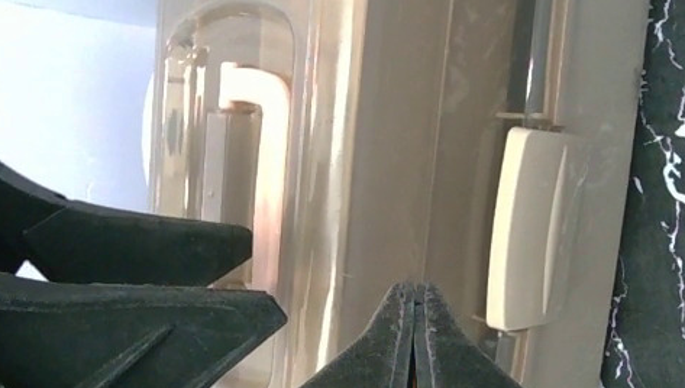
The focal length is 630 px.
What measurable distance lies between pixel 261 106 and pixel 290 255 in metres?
0.066

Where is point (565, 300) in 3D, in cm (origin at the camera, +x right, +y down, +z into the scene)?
(11.3, 5.4, 30.4)

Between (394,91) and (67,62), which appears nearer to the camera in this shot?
(394,91)

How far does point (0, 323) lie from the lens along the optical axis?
18.4 centimetres

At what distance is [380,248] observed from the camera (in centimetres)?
25.2

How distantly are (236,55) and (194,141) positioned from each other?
53mm

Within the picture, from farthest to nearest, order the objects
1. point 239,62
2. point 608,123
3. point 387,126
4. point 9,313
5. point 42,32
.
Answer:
point 42,32 → point 608,123 → point 239,62 → point 387,126 → point 9,313

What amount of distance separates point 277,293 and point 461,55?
0.126 meters

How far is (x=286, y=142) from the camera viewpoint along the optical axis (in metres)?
0.257

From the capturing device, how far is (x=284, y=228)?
0.258m

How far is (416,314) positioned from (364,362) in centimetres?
2.7

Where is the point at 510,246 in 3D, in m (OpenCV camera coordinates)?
(0.071, 0.022, 0.258)

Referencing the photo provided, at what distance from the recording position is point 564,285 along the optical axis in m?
0.276

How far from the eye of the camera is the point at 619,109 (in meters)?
0.320

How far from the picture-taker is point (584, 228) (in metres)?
0.307

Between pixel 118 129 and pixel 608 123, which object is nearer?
pixel 608 123

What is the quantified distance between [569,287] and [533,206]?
70 mm

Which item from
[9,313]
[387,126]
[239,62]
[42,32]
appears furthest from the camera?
[42,32]

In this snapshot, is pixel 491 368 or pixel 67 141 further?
pixel 67 141

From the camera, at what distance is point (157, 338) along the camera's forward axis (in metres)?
0.197

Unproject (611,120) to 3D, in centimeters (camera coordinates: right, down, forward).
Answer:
(14.1, -3.9, 31.6)

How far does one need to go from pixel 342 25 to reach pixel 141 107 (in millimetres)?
696

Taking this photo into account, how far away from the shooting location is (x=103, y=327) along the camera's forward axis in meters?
0.193
